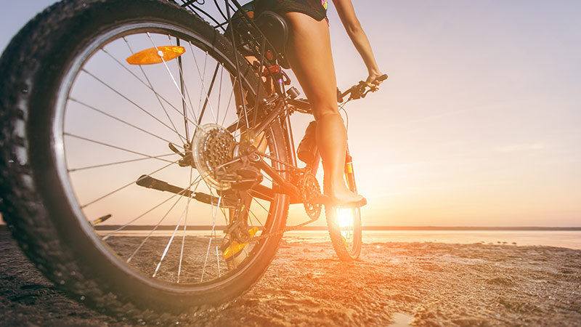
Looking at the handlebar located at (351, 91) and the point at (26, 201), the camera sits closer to the point at (26, 201).
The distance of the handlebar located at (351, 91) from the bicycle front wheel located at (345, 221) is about 81.2 cm.
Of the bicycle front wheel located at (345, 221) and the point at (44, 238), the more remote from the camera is the bicycle front wheel located at (345, 221).
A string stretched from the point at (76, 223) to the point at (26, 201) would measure 9.2 cm.
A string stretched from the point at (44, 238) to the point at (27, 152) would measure 16.5 cm.
